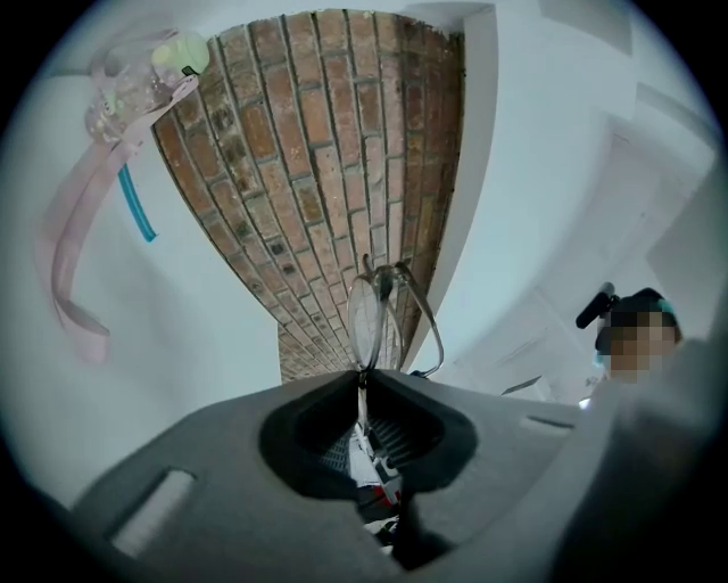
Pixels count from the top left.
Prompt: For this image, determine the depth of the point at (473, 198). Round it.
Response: I'd say 37 centimeters.

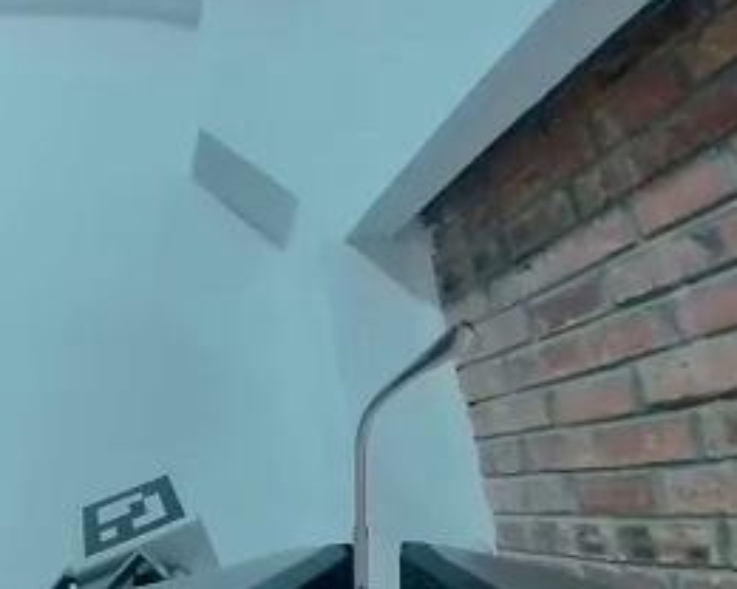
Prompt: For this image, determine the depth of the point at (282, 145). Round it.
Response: I'd say 75 centimeters.

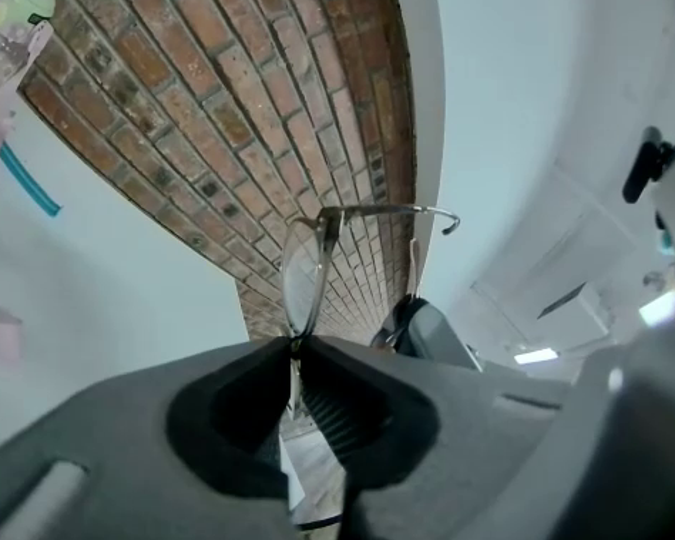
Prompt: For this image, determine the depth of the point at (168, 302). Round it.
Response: I'd say 33 centimeters.

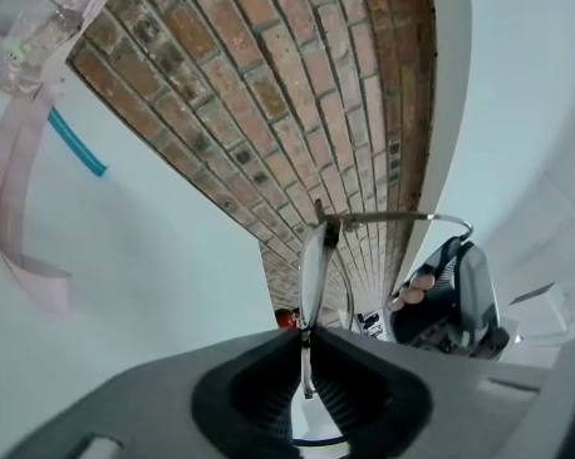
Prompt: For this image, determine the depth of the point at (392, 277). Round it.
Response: I'd say 177 centimeters.

